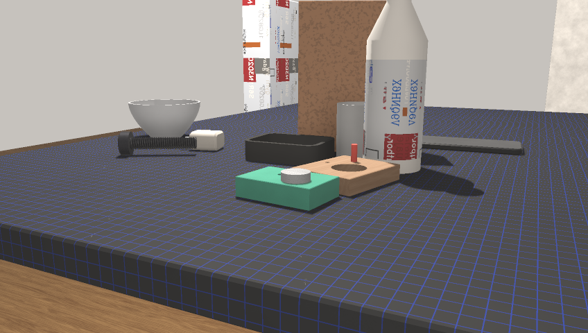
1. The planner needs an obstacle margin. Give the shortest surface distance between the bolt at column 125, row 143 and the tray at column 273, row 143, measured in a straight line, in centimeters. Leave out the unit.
6.7
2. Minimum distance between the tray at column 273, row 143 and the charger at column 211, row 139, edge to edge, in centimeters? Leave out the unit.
5.7
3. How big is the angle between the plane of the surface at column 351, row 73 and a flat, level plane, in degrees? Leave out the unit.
90
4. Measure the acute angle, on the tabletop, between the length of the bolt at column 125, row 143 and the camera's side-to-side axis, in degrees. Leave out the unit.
4
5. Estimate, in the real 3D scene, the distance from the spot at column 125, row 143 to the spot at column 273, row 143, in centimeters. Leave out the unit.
18.9
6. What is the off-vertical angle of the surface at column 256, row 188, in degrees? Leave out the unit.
0
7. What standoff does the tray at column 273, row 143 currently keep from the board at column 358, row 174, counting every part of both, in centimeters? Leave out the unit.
3.4
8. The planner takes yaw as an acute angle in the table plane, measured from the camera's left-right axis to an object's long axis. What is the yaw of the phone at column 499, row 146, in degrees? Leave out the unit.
23
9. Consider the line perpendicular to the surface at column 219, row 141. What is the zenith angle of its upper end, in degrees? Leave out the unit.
90
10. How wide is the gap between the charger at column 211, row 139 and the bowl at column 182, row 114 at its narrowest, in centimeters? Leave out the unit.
4.8
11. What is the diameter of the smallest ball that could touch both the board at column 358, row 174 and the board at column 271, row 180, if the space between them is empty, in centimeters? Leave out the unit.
0.6
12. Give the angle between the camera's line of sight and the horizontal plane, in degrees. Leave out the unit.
12
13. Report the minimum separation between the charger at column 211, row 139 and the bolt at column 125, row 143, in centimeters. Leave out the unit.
1.6
